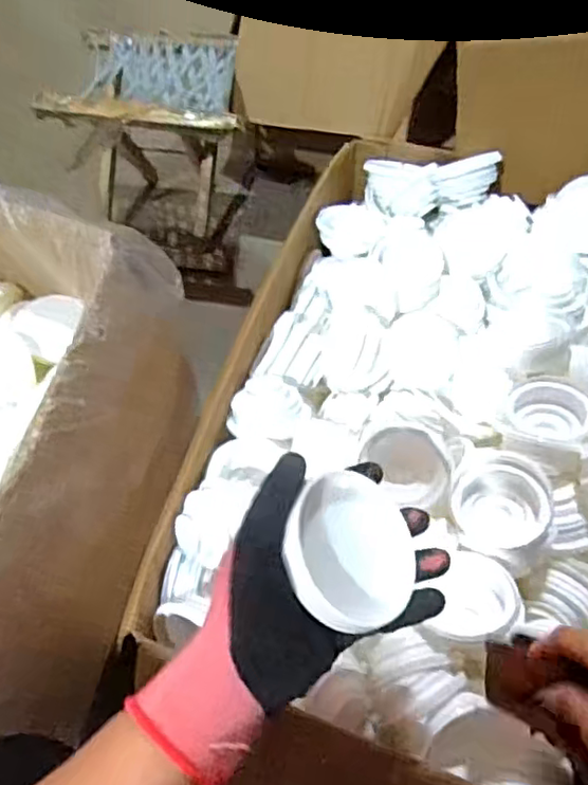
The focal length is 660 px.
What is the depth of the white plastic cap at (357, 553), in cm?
37.7
